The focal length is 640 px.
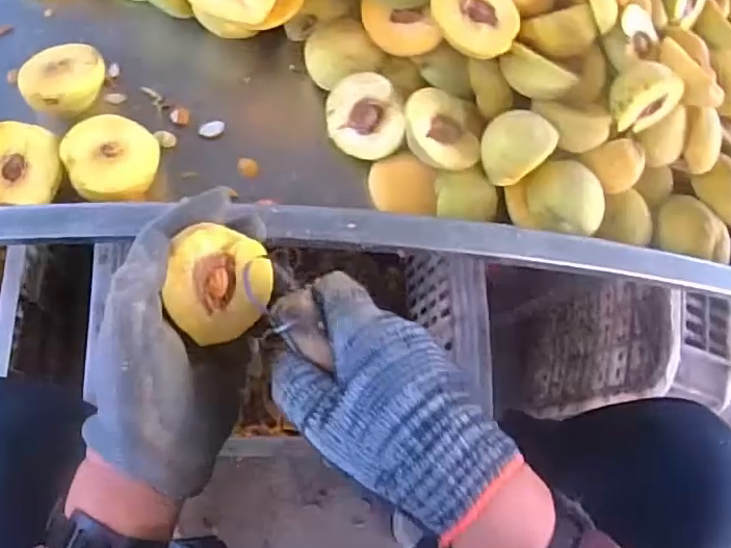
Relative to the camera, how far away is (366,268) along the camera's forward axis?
845 mm

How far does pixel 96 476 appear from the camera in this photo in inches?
10.88

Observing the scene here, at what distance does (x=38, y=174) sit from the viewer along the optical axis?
37.6 centimetres

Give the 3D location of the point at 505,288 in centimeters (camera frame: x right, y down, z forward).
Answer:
(20.1, 1.3, 89.8)

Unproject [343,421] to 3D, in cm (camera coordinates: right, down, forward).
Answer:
(-0.9, 6.4, 28.0)

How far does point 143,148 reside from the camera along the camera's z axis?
395 millimetres

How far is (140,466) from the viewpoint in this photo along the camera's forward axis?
271mm

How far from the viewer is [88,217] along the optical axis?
365 mm

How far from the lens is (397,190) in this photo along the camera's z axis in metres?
0.451

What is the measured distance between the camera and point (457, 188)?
44.0 cm

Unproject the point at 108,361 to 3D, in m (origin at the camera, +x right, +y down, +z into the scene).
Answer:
(-0.118, 0.039, 0.276)

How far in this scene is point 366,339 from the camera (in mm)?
291
